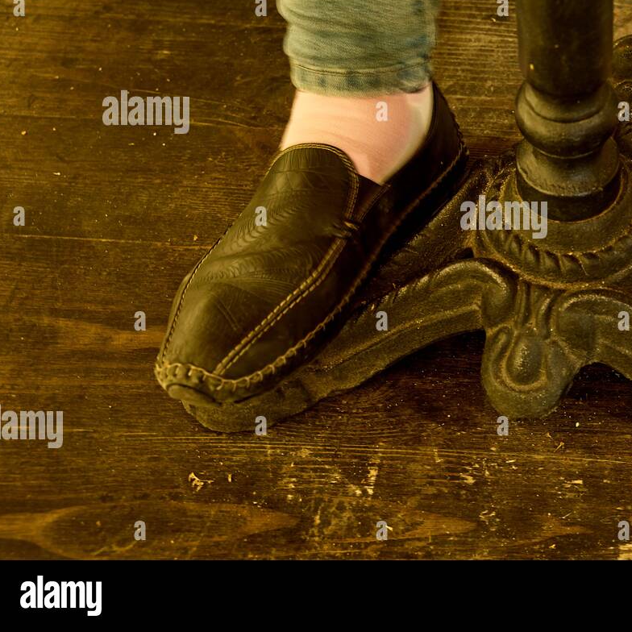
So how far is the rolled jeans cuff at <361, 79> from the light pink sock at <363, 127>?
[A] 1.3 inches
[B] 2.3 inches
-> [A] 1.3 inches
